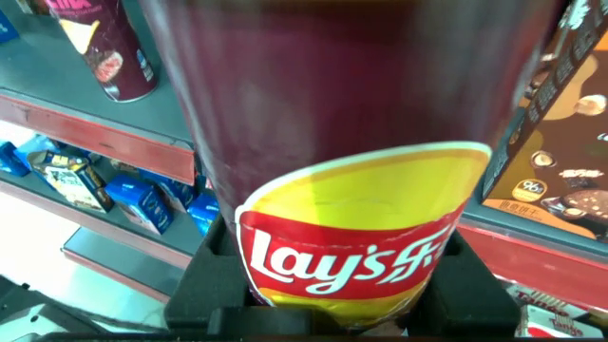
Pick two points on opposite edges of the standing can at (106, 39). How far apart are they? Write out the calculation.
Real size ≈ 6.2 cm
Edge pixels: (82, 56), (130, 23)
Size in the image = √((130 - 82)² + (56 - 23)²) = 58 px
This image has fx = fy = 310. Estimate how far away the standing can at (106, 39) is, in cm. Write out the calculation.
Depth = focal length · real size / size in the image = 310 · 6.2 / 58 = 33.1 cm
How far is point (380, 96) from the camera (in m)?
0.041
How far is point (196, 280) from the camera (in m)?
0.079
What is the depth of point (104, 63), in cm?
34.0
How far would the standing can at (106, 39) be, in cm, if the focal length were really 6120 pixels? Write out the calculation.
Depth = focal length · real size / size in the image = 6120 · 6.2 / 58 = 654.2 cm
